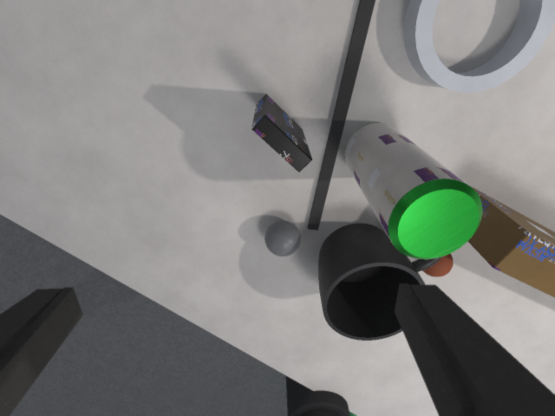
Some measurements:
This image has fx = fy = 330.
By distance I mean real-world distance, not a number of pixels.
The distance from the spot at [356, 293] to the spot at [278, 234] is 121 millimeters.
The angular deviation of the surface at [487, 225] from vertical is 0 deg.
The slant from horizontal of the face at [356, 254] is 89 deg.
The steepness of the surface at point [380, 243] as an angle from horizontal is 87 deg.
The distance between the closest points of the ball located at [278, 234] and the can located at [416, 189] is 73 millimeters.
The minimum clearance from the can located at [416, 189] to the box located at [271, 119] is 42 millimeters.
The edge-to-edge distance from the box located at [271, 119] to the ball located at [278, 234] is 77 millimeters.
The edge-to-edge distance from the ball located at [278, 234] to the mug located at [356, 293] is 25 millimeters.
